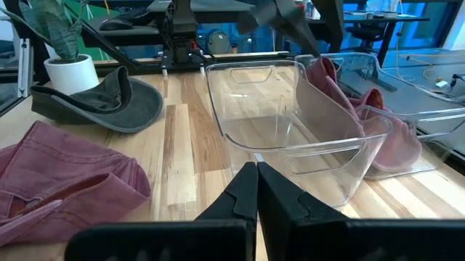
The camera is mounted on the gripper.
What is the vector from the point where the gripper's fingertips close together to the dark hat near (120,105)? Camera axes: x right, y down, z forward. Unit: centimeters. -24.0, -6.9, 35.7
